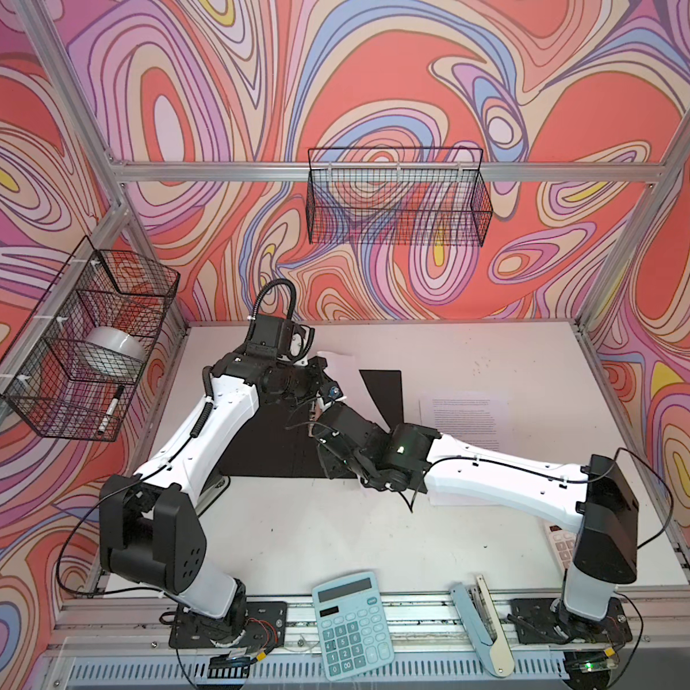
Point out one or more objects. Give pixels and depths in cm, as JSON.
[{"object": "teal calculator", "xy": [351, 620], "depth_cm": 73.4}]
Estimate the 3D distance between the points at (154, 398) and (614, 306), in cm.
126.2
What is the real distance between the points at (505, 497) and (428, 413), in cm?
54.5
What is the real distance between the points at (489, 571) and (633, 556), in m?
0.405
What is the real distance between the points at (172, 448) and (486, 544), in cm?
64.1
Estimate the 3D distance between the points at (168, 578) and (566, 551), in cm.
71.7
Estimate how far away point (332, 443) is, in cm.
57.2
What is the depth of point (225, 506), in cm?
89.3
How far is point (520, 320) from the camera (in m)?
1.293
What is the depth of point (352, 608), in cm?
74.8
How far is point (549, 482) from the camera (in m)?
0.469
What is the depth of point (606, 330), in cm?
118.4
